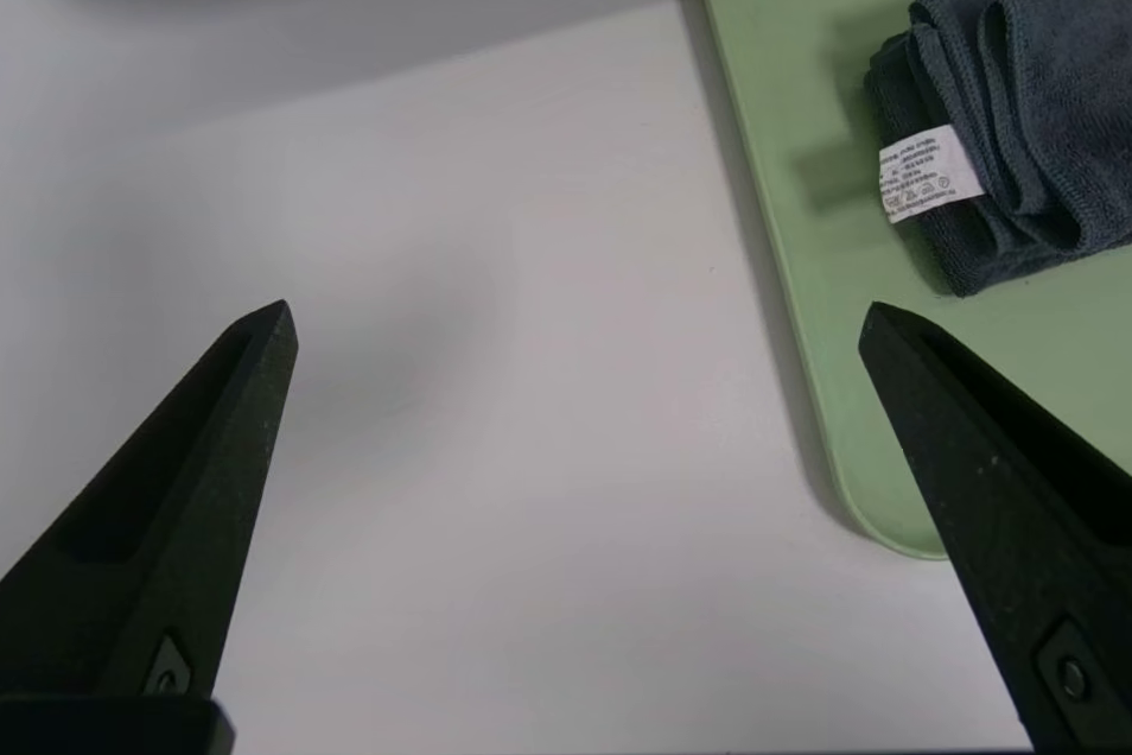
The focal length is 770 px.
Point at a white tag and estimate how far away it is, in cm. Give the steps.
Position in the image: (927, 167)
Opposite edges: (880, 186), (967, 158)
Size in the image = √((967 − 880)² + (186 − 158)²) = 91 px
Physical size ≈ 3.0 cm
Distance = focal length × physical size / size in the image = 770 × 3.0 / 91 = 25.4 cm
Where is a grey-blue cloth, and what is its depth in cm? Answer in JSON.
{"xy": [1042, 57], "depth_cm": 23.9}
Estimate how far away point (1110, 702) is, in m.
0.072
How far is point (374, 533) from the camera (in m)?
0.289
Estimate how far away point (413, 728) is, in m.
0.282
